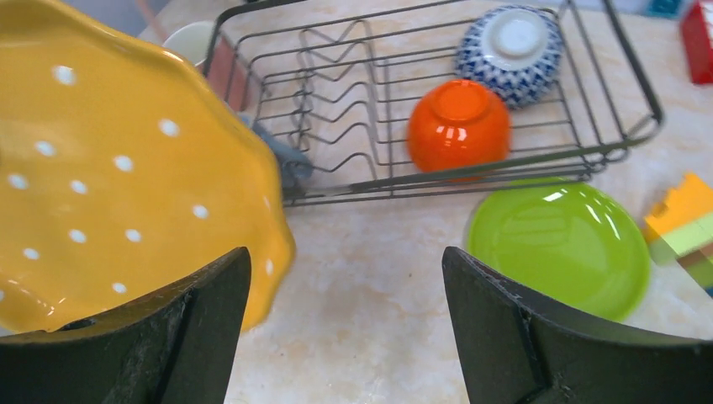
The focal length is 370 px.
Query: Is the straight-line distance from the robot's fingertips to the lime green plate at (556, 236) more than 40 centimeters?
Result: No
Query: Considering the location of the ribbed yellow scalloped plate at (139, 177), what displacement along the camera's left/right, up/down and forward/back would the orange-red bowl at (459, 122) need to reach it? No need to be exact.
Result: 20 centimeters to the left, 6 centimeters down, 16 centimeters back
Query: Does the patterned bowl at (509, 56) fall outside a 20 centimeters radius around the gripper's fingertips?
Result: Yes
